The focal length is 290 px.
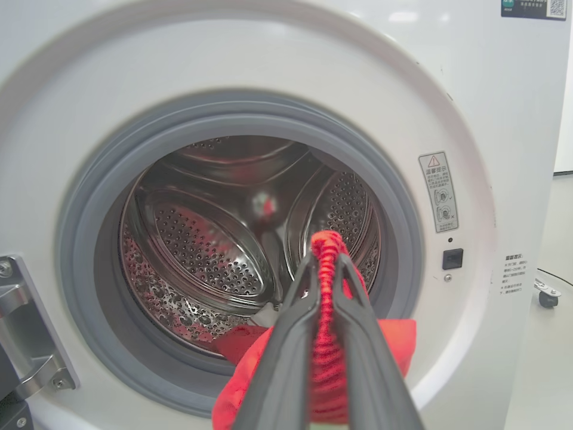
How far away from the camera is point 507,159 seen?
23.0 cm

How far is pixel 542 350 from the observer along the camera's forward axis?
0.751m

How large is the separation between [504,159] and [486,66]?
0.077 meters

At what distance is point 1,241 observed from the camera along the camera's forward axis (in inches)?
9.29

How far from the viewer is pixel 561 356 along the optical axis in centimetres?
71.7

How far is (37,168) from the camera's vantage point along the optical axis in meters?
0.220

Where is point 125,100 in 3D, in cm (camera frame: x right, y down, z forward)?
(-11.2, -8.0, 21.8)

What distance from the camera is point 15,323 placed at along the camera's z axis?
0.821 ft

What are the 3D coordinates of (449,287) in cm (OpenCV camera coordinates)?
(16.1, 7.1, 26.6)

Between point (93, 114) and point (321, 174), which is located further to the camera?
point (321, 174)

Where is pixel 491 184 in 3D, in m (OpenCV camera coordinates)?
(0.177, -0.027, 0.232)

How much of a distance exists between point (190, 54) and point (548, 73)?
28.9 cm

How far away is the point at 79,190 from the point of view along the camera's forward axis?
0.229 meters

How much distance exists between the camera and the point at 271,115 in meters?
0.230

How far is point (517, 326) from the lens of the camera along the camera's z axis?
26.6 cm

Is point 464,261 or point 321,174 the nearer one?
point 464,261

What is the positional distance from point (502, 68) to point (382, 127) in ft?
0.358

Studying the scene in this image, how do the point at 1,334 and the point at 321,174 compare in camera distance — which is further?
the point at 321,174

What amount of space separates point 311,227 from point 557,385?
0.780 meters

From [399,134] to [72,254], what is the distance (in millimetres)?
280

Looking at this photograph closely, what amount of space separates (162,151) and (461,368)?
0.350 meters
